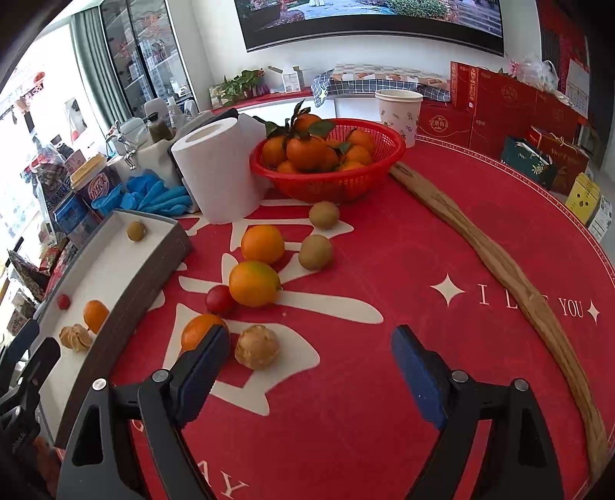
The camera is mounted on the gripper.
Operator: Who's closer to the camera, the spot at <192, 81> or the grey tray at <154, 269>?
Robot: The grey tray at <154, 269>
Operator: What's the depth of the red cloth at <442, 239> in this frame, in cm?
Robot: 18.8 centimetres
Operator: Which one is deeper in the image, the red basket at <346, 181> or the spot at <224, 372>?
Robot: The red basket at <346, 181>
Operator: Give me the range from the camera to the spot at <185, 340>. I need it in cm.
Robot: 13.4 centimetres
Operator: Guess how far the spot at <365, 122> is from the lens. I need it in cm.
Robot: 26.5 centimetres
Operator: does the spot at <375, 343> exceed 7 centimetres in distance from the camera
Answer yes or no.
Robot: Yes
